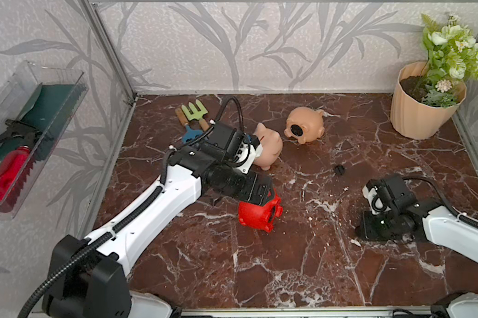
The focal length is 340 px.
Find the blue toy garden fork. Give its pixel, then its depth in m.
(195, 136), 1.089 m
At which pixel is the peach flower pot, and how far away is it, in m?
(410, 116), 0.995 m
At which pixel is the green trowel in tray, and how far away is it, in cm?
(45, 112), 75.7 cm
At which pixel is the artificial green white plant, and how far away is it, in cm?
(456, 57), 88.8 cm
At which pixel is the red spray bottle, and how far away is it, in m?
(5, 186), 0.580 m
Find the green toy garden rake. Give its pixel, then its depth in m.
(200, 112), 1.158 m
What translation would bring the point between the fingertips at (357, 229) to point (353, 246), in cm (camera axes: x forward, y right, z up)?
-1.3, -1.3, -3.9
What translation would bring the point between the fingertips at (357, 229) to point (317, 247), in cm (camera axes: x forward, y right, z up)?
-1.7, -10.6, -4.0
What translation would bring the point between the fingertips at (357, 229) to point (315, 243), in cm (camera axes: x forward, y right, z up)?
-1.2, -11.3, -3.2
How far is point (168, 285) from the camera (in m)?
0.817
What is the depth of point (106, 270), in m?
0.407
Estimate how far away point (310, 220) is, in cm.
92.7
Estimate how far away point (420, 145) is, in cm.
109.0
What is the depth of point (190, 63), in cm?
117.7
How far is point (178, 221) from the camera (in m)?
0.924
